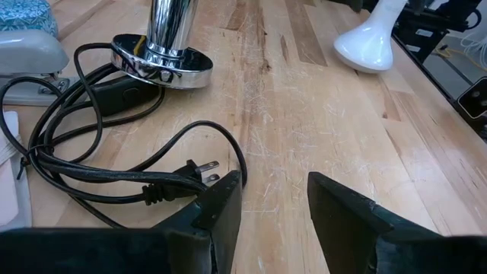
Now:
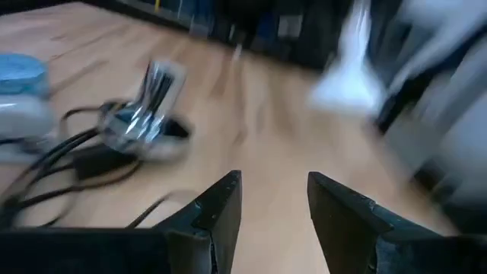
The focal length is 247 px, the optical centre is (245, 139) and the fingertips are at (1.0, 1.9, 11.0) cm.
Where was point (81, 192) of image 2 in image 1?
[107, 128]
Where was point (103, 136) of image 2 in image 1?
[120, 71]
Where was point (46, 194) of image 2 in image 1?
[73, 131]
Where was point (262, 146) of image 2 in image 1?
[289, 75]
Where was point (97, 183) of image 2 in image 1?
[122, 118]
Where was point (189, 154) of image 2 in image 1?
[212, 84]
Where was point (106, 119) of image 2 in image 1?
[121, 52]
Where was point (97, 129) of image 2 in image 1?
[113, 64]
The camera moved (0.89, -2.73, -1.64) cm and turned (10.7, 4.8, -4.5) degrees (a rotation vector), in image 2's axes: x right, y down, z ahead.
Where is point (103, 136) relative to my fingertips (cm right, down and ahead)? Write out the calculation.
Match in image 1: (120, 71)
Lens distortion: small
Without the rotation = (120, 71) rotated by (-10.7, -4.8, 4.5) degrees = (102, 106)
Parallax in y = 106 - 136 = -30 px
Pixels from centre = 106 - 139 = -33 px
Depth = (focal length × move down - pixels from centre × move ahead) / parallax = (247 × (-2.73) - (-33) × (-1.64)) / (-30) = (-674.31 - 54.12) / (-30) = -728.43 / (-30) = 24.3 cm
Right of the camera ≈ -14.2 cm
Down from the camera ≈ -0.3 cm
Offset = (right, down, depth) - fingertips = (-14.2, -0.3, 24.3) - (1.0, 1.9, 11.0) = (-15.2, -2.2, 13.3) cm
Between the fingers? no
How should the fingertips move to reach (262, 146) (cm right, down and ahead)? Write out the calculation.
Match in image 1: (289, 75)
Lens distortion: small
Without the rotation = (289, 75) rotated by (-10.7, -4.8, 4.5) degrees = (270, 126)
Parallax in y = 126 - 146 = -20 px
Pixels from centre = 126 - 139 = -13 px
Depth = (focal length × move down - pixels from centre × move ahead) / parallax = (247 × (-2.73) - (-13) × (-1.64)) / (-20) = (-674.31 - 21.32) / (-20) = -695.63 / (-20) = 34.8 cm
Right of the camera = (x - centre x) × depth / focal length = (262 - 245) × 34.8 / 247 = 2.4 cm
Down from the camera = (y - centre y) × depth / focal length = (146 - 139) × 34.8 / 247 = 1.0 cm
Offset = (right, down, depth) - fingertips = (2.4, 1.0, 34.8) - (1.0, 1.9, 11.0) = (1.4, -0.9, 23.8) cm
Between the fingers? no
